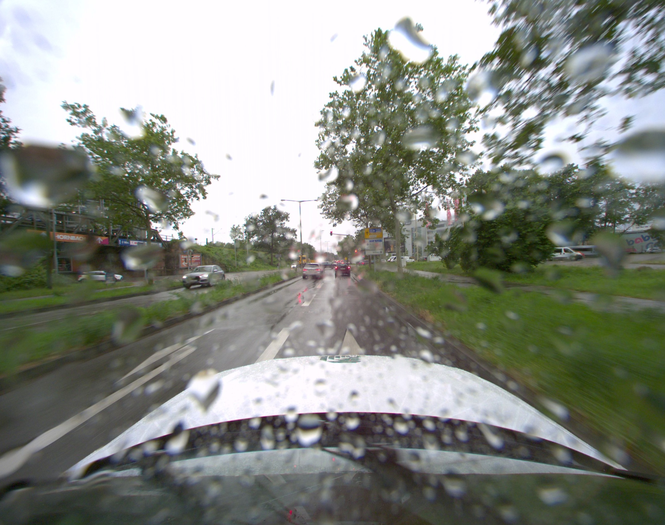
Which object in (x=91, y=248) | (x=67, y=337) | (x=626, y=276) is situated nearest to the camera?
(x=67, y=337)

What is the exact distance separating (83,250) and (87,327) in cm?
5314

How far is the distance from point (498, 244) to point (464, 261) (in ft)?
15.0

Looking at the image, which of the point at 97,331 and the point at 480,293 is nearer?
the point at 97,331

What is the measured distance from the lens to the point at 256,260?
77694 mm

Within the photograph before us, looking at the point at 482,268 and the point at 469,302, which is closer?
the point at 469,302

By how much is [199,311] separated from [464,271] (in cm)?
1996

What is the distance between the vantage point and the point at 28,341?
154 inches

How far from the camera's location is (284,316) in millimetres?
6963

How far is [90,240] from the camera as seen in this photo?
33.1 meters

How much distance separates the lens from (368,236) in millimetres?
26934

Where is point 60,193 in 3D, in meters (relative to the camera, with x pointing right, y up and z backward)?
(-16.57, 4.02, -14.93)

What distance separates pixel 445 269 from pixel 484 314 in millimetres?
22837

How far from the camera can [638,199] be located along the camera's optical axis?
57135 mm

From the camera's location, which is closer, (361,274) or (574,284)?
(574,284)

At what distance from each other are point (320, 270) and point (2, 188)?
816 inches

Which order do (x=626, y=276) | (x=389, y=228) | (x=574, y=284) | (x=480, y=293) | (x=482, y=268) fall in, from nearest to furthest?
(x=480, y=293) → (x=574, y=284) → (x=626, y=276) → (x=482, y=268) → (x=389, y=228)

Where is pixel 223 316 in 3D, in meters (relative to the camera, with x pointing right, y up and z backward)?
(-4.18, -2.02, -9.17)

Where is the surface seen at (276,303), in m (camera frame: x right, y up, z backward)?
(-2.22, -1.54, -9.13)

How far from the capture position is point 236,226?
218ft

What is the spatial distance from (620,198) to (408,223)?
225 ft

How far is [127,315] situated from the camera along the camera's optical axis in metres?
5.17

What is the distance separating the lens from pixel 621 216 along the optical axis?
55.3m
